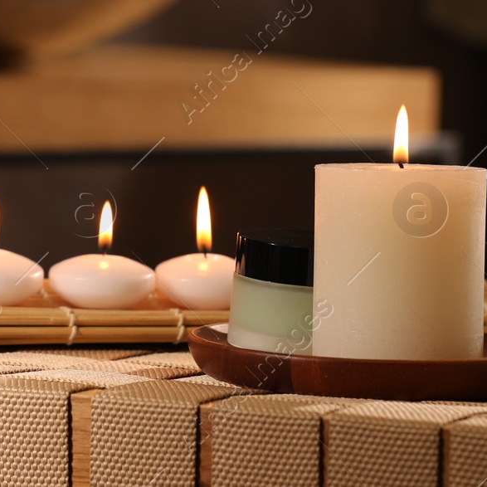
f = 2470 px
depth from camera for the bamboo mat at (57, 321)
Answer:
About 110.5cm.
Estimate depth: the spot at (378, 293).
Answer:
About 100.7cm.
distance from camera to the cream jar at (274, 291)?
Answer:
About 103.5cm.
